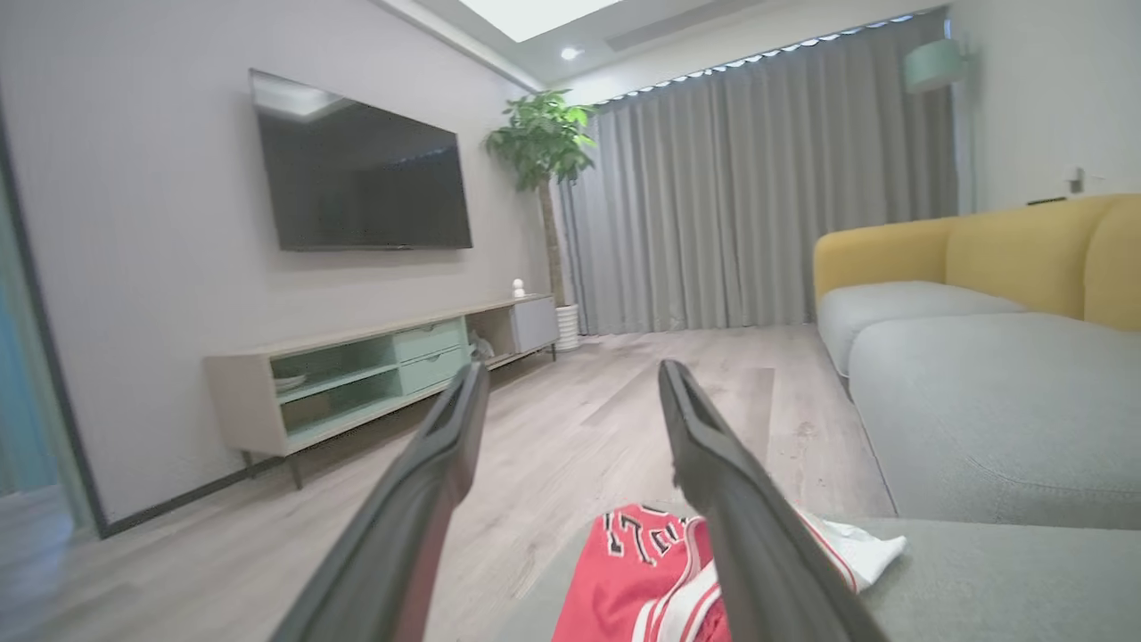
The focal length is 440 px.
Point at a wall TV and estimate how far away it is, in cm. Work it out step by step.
Location: (357, 173)
Edges: (360, 103), (362, 249)
Size in pixels = sqrt((362 - 360)**2 + (249 - 103)**2) = 146 px
Physical size ~ 71.7 cm
Depth = focal length * physical size / size in pixels = 440 * 71.7 / 146 = 216.1 cm
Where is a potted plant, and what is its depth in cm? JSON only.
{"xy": [543, 143], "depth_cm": 309.7}
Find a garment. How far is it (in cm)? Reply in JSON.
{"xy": [642, 580], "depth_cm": 30.9}
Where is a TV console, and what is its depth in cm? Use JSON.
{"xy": [374, 366], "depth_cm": 196.8}
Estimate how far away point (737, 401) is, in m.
1.840
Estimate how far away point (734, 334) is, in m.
3.300
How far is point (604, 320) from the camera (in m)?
4.077
